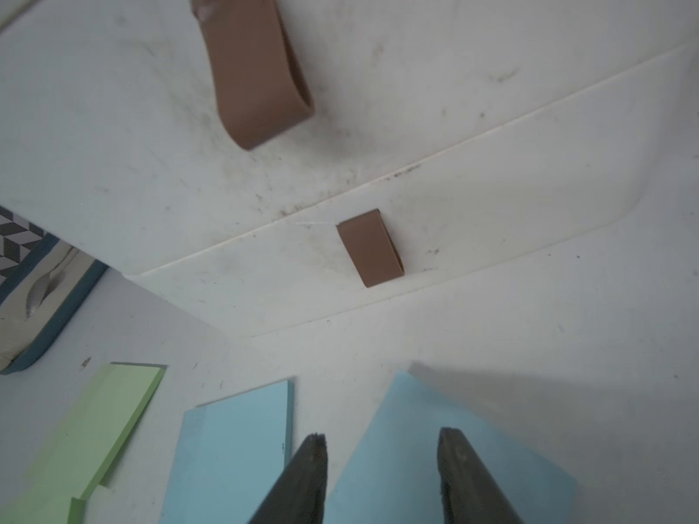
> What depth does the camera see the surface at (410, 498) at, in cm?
12 cm
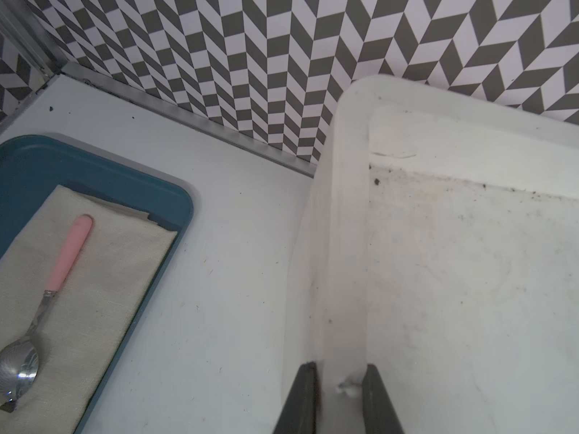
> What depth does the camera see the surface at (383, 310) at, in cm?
12 cm
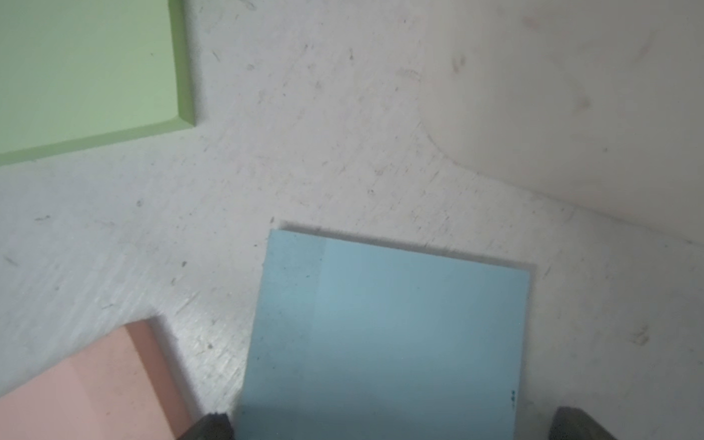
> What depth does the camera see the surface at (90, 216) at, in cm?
11 cm
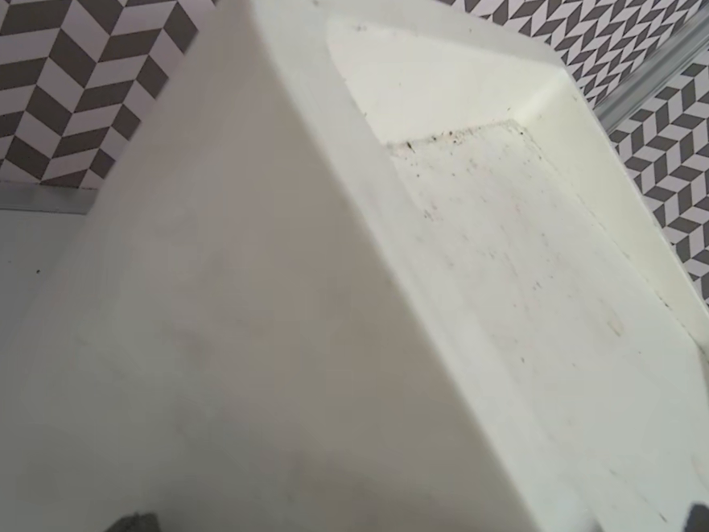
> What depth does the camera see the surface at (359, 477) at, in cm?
8 cm
